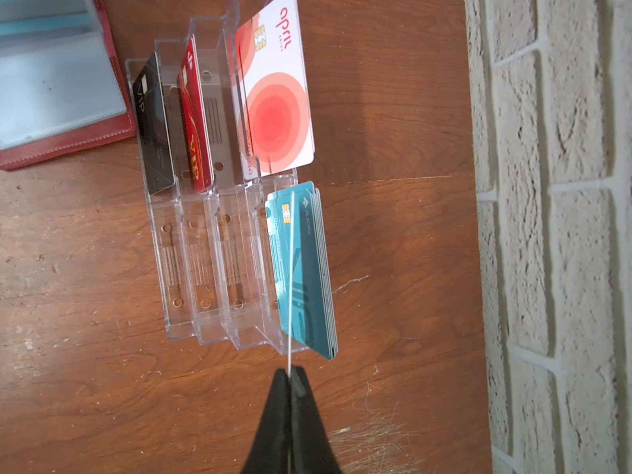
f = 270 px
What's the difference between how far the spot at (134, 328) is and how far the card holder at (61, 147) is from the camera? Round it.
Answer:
0.03m.
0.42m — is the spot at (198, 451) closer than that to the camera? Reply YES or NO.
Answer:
YES.
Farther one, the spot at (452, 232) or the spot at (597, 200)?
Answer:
The spot at (452, 232).
